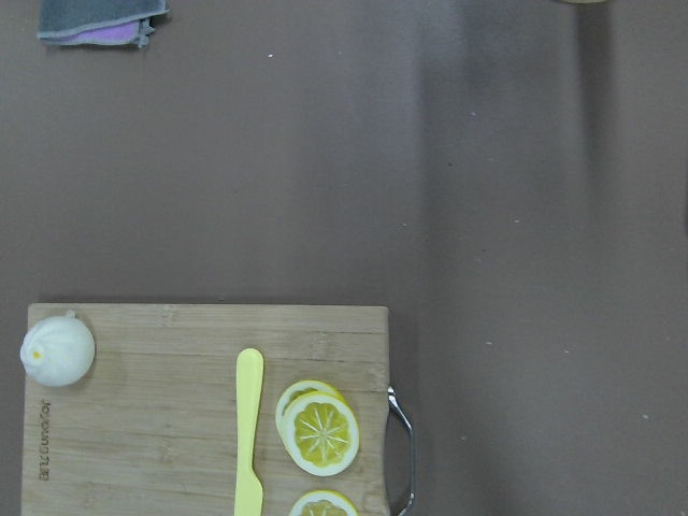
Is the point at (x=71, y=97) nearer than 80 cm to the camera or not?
Yes
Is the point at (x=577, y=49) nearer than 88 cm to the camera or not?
Yes
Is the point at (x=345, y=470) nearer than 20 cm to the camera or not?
No
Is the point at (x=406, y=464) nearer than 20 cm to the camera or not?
No
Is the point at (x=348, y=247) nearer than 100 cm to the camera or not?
Yes
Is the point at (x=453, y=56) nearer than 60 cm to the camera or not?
Yes
